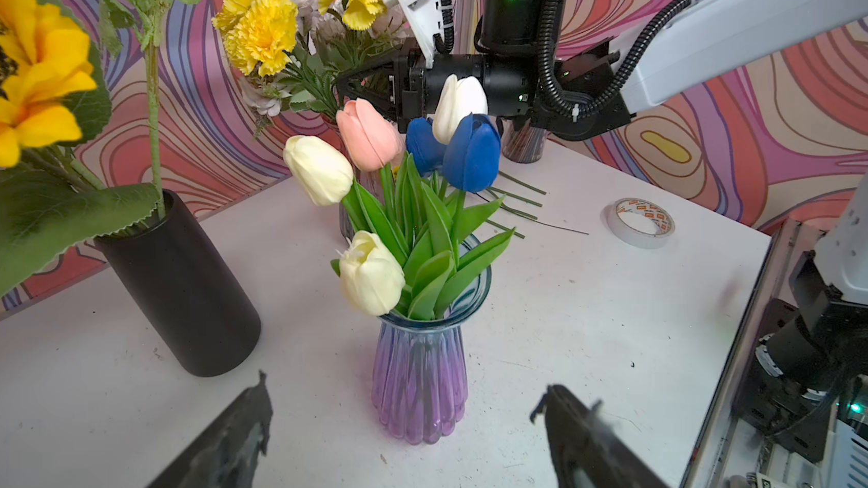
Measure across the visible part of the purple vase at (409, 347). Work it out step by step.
True size: about 7.8 cm
Edges: (378, 341), (464, 358)
Apparent size = sqrt((464 - 378)^2 + (358 - 341)^2) = 88 px
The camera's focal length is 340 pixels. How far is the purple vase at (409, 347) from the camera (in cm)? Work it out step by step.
Distance from the camera = focal length * true size / apparent size = 340 * 7.8 / 88 = 30.1 cm
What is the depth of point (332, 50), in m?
0.400
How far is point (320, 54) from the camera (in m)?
0.398
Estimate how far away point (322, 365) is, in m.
0.424
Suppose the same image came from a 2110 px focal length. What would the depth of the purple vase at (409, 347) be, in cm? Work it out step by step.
Distance from the camera = focal length * true size / apparent size = 2110 * 7.8 / 88 = 187.0 cm
